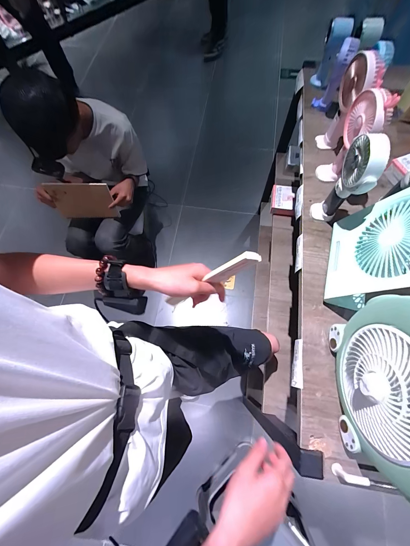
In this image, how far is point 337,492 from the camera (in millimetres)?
1070

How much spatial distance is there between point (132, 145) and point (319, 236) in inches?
33.49

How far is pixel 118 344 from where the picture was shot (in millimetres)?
372

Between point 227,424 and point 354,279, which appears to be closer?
point 354,279

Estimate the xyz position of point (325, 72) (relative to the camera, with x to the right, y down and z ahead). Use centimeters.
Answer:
(39.6, -65.9, 79.3)

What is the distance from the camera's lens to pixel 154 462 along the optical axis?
344 mm

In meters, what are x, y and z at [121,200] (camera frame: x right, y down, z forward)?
(-0.343, -0.297, 0.981)

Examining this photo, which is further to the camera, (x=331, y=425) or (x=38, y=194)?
(x=38, y=194)

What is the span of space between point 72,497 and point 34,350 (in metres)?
0.144

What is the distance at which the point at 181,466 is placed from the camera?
1.099m

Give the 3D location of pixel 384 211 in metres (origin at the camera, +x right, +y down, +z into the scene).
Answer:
(0.359, -0.123, 0.480)

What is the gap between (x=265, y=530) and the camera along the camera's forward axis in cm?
29.1

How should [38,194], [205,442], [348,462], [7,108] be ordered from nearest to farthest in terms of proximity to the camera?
1. [348,462]
2. [7,108]
3. [38,194]
4. [205,442]

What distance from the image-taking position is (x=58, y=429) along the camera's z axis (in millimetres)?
210

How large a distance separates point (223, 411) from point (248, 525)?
39.15 inches

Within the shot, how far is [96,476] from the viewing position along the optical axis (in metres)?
0.244

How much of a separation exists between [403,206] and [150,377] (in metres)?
0.543

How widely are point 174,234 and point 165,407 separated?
134.5cm

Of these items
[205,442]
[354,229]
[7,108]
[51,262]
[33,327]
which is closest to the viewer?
[33,327]

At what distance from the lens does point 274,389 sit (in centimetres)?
78.1

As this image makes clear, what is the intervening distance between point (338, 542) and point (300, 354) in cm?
117.0

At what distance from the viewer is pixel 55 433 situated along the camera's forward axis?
0.675 ft

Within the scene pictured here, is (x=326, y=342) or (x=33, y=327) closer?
(x=33, y=327)
